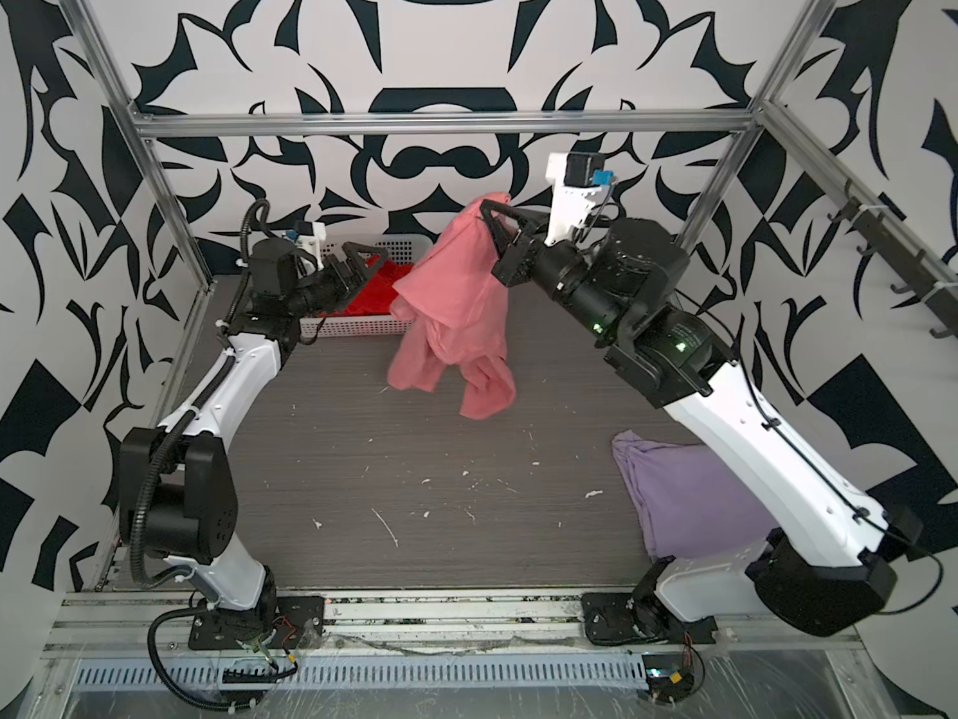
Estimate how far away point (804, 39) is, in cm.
82.5
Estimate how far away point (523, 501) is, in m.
0.879
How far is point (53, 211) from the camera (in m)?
0.763
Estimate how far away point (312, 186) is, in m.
1.091
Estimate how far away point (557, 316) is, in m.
1.202
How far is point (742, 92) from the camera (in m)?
0.930
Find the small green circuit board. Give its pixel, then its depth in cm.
(667, 674), 71.9 cm
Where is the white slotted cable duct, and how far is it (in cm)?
(537, 668), 71.5 cm
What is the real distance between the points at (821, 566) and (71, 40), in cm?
120.8
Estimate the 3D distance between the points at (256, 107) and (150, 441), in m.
0.711
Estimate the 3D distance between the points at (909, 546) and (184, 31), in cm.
114.7
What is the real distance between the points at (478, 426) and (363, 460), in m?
0.236
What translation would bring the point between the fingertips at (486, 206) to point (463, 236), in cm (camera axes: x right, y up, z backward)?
-2.4, -3.0, -3.1
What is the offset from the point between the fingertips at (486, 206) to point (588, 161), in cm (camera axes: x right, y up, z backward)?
7.9, 1.4, 11.5
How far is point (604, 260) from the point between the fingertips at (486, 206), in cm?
18.1
